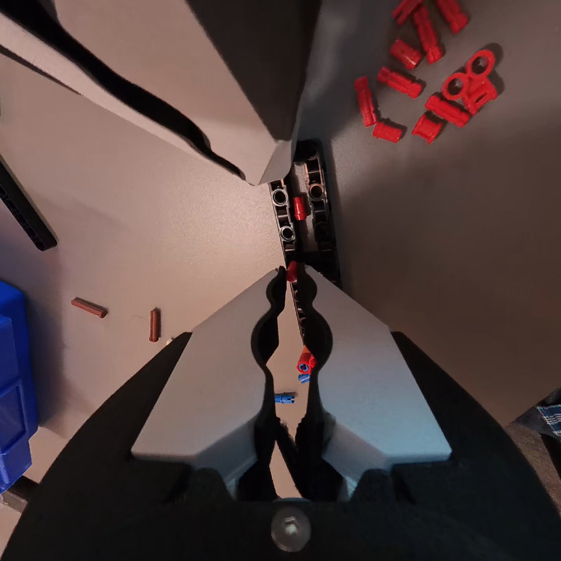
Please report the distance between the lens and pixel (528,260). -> approximately 12.9 cm
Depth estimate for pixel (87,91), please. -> approximately 8.3 cm
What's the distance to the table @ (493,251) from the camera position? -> approximately 13.2 cm
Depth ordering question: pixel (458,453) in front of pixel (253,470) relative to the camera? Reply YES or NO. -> YES
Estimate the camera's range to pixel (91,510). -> approximately 5.3 cm
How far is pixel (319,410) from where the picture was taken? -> approximately 6.9 cm
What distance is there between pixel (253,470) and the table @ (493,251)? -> approximately 13.8 cm
